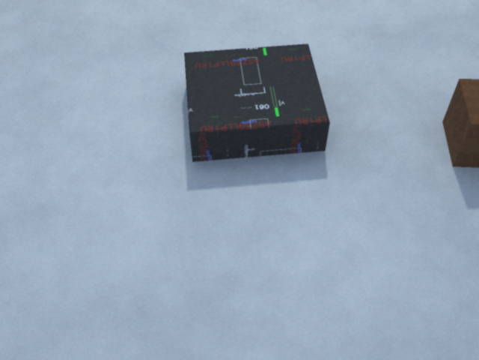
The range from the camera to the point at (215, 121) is 34.8 centimeters.
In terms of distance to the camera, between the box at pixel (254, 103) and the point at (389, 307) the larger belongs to the box at pixel (254, 103).
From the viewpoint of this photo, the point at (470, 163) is 35.7 centimeters away.
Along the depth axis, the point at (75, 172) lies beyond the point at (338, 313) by 6.0 centimeters.
